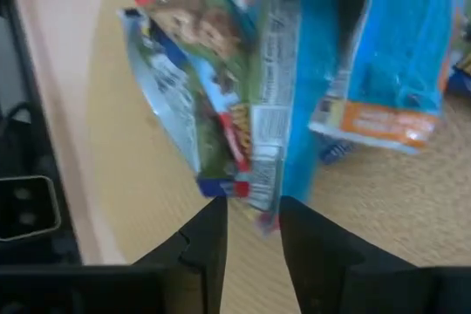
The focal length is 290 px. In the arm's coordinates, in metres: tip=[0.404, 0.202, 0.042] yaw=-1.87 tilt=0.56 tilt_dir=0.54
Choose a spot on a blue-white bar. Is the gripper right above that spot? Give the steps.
Blue-white bar: pixel (262, 187)
Spot straight below the gripper: (262, 204)
Error right in the image ≈ 0.001 m
Error up in the image ≈ 0.007 m
Image right, in the arm's axes = (cos(yaw), sin(yaw)) = (cos(-1.87), sin(-1.87)) = (-0.295, -0.956)
Image up, in the arm's axes = (-sin(yaw), cos(yaw)) = (0.956, -0.295)
Move = error right × image right + error up × image up = 0.001 × (-0.295, -0.956) + 0.007 × (0.956, -0.295) = (0.006, -0.003) m
Goal = tip + move = (0.404, 0.202) + (0.006, -0.003) = (0.410, 0.199) m
Length of the move = √(0.006² + (-0.003)²) = 0.007 m
Lined up (within 0.02 m)? 0.007 < 0.02, so yes
